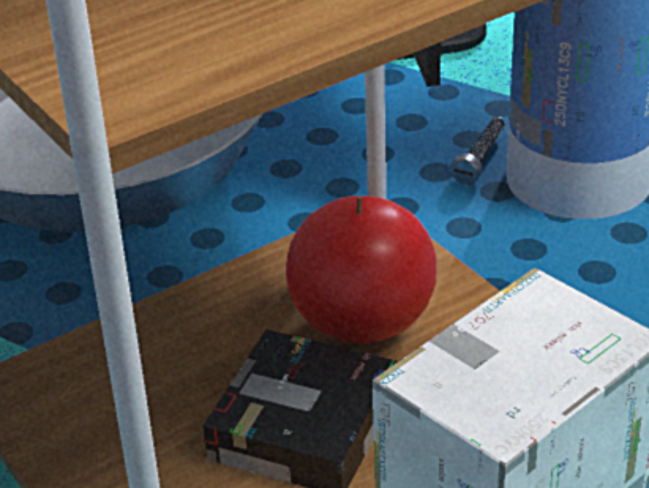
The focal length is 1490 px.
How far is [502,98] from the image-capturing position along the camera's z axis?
3.315 feet

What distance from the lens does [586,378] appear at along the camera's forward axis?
550mm

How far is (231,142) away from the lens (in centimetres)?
90.0

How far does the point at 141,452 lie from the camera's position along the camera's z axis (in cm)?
53.0

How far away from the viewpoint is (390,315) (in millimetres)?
765

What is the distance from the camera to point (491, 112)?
3.271 ft

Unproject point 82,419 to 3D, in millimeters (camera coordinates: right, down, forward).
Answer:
(-125, 91, 763)

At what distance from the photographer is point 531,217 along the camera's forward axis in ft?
2.965

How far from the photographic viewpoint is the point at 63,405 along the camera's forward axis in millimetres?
772

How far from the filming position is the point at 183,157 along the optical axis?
0.964 meters
